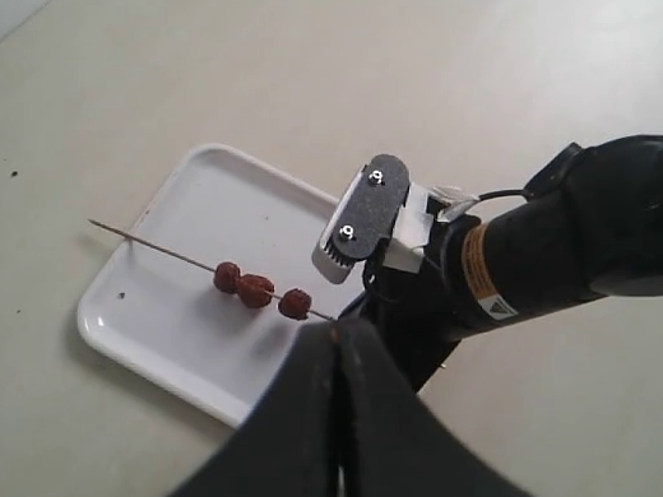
From where this photo was taken, how far away is the surface at 18,351?
0.469 m

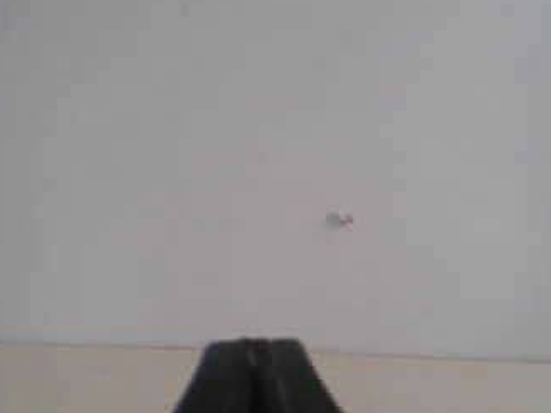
From where this photo was taken, how far away is the surface at 370,353?
0.728 m

